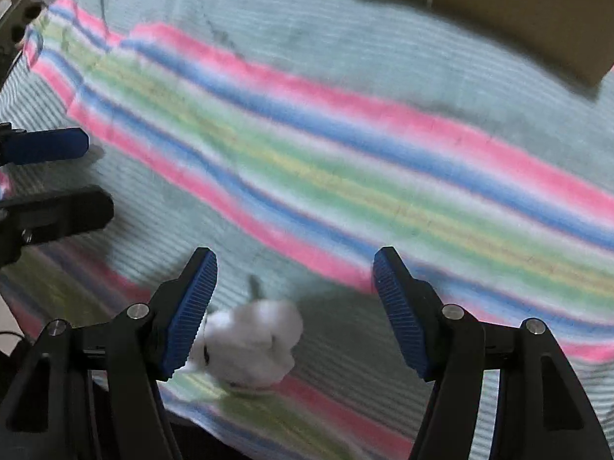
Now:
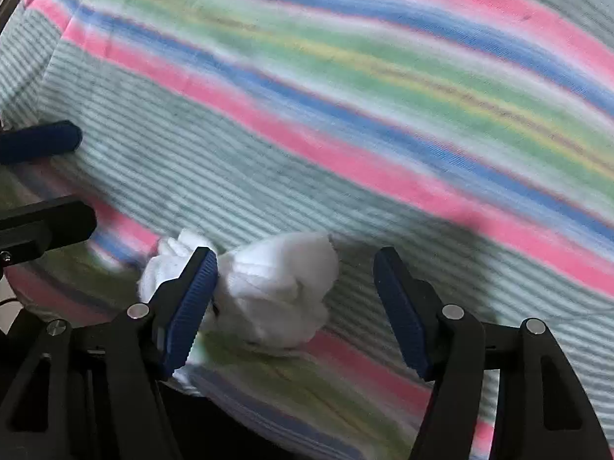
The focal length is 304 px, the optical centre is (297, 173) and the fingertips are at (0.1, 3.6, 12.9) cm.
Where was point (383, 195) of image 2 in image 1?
[333, 280]
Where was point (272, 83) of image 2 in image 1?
[249, 188]
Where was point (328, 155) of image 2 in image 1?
[292, 248]
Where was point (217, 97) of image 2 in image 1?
[204, 190]
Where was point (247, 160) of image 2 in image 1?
[229, 243]
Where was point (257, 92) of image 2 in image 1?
[237, 194]
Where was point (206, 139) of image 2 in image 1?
[194, 222]
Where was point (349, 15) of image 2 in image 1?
[313, 135]
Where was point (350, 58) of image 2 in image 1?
[312, 173]
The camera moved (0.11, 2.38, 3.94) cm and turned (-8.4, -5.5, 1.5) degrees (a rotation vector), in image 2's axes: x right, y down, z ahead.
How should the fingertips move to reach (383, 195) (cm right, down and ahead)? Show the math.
In image 1: (333, 280)
Lens distortion: too large to triangulate
Depth ~ 11.0 cm
Right of the camera = (x - centre x) * depth / focal length = (383 - 297) * 11.0 / 304 = 3.1 cm
Down from the camera = (y - centre y) * depth / focal length = (195 - 173) * 11.0 / 304 = 0.8 cm
From the fingertips = (right, down, depth) - fingertips = (3.1, 0.8, 11.0) - (0.1, 3.6, 12.9) = (3.0, -2.8, -1.9) cm
Is that point where the fingertips would close? no
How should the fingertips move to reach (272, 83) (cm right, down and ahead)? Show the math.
In image 1: (249, 188)
Lens distortion: small
Corrected for the turn = (249, 188) rotated by (8.4, 5.5, -1.5) degrees = (278, 144)
Shift in y = 144 - 83 = 61 px
Pixels from centre = 144 - 173 = -29 px
Depth = (focal length * move down - pixels from centre * move ahead) / shift = (304 * 2.38 - (-29) * 3.94) / 61 = (723.52 - (-114.26)) / 61 = 837.78 / 61 = 13.7 cm
Right of the camera ~ -1.2 cm
Down from the camera ~ -4.2 cm
From the fingertips = (right, down, depth) - fingertips = (-1.2, -4.2, 13.7) - (0.1, 3.6, 12.9) = (-1.3, -7.8, 0.8) cm
Is that point where the fingertips would close? no
